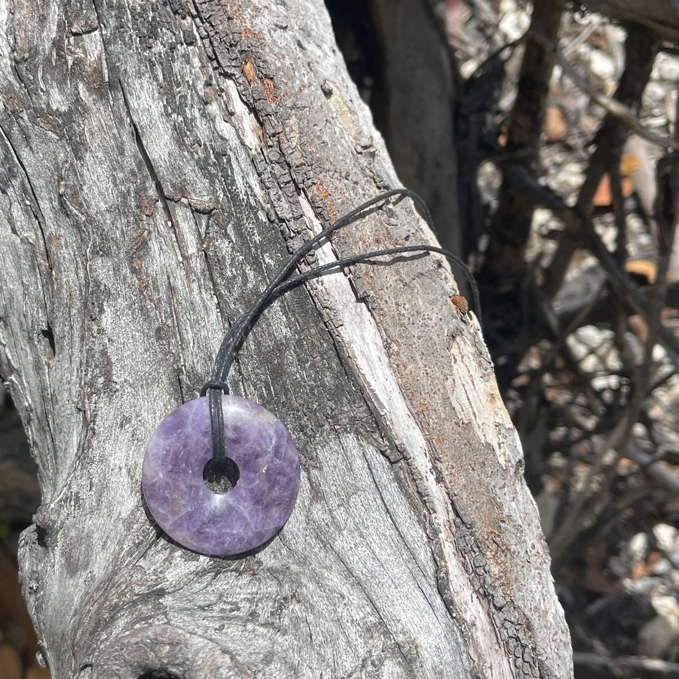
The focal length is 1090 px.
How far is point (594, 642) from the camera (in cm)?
47.8
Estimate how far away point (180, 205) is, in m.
0.284
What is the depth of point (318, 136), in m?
0.286
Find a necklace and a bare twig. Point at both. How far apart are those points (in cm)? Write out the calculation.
Necklace: at (237, 438), depth: about 27.8 cm
Bare twig: at (609, 140), depth: about 39.8 cm
Gap in the image plane: about 16.6 cm
Depth gap = 39.8 - 27.8 = 12.0 cm
Total distance = sqrt(gap in the image plane^2 + depth gap^2) = sqrt(16.6^2 + 12.0^2) = 20.5 cm
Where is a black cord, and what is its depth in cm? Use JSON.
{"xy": [292, 284], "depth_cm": 28.0}
